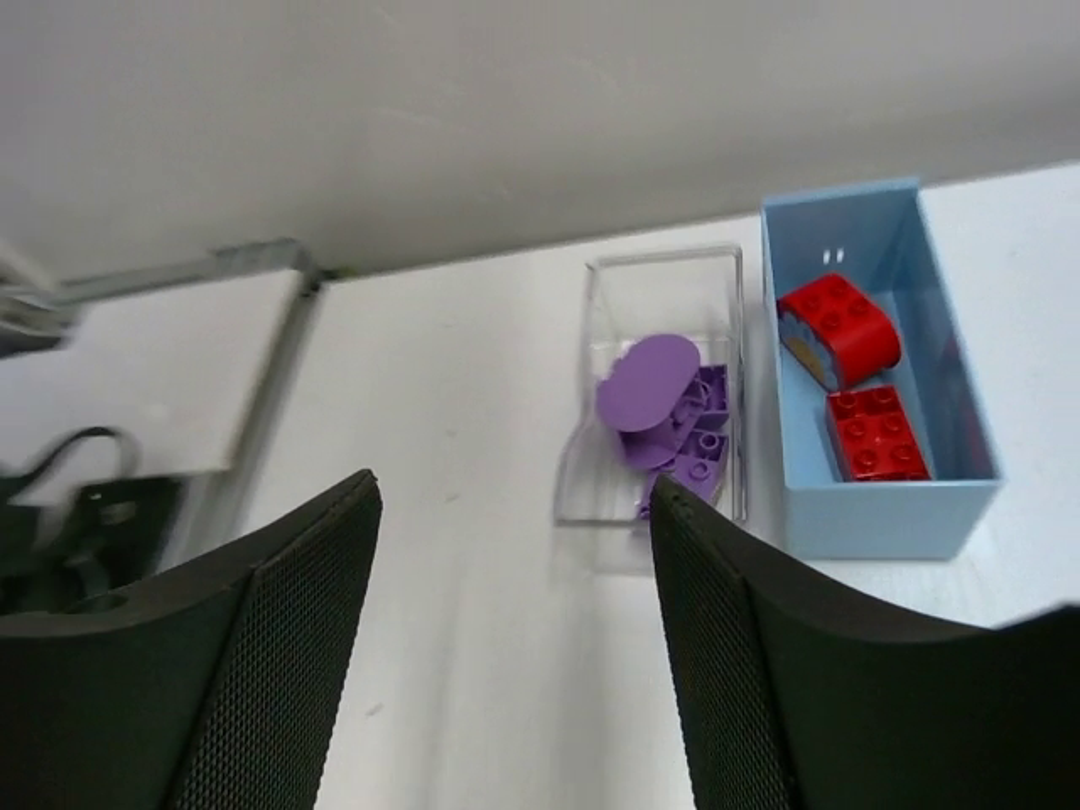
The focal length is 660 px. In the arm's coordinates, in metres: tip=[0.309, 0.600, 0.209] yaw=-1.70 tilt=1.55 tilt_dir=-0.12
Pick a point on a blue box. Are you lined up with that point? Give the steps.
Blue box: at (864, 235)
Going straight down, the gripper lands at: (633, 701)
Error right in the image ≈ 0.146 m
Error up in the image ≈ 0.209 m
Image right, in the arm's axes = (cos(yaw), sin(yaw)) = (cos(-1.70), sin(-1.70)) = (-0.129, -0.992)
Image up, in the arm's axes = (-sin(yaw), cos(yaw)) = (0.992, -0.129)
Move = error right × image right + error up × image up = 0.146 × (-0.129, -0.992) + 0.209 × (0.992, -0.129) = (0.188, -0.172) m
New position = tip + move = (0.309, 0.600) + (0.188, -0.172) = (0.497, 0.428) m
Length of the move = √(0.188² + (-0.172)²) = 0.255 m
Lined up (within 0.02 m)? 0.255 ≥ 0.02, so no
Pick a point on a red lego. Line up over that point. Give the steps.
Red lego: at (874, 446)
Going straight down, the gripper lands at: (633, 701)
Error right in the image ≈ 0.124 m
Error up in the image ≈ 0.097 m
Image right, in the arm's axes = (cos(yaw), sin(yaw)) = (cos(-1.70), sin(-1.70)) = (-0.129, -0.992)
Image up, in the arm's axes = (-sin(yaw), cos(yaw)) = (0.992, -0.129)
Move = error right × image right + error up × image up = 0.124 × (-0.129, -0.992) + 0.097 × (0.992, -0.129) = (0.080, -0.136) m
New position = tip + move = (0.309, 0.600) + (0.080, -0.136) = (0.389, 0.464) m
Length of the move = √(0.080² + (-0.136)²) = 0.158 m
Lined up already (within 0.02 m)? 0.158 ≥ 0.02, so no
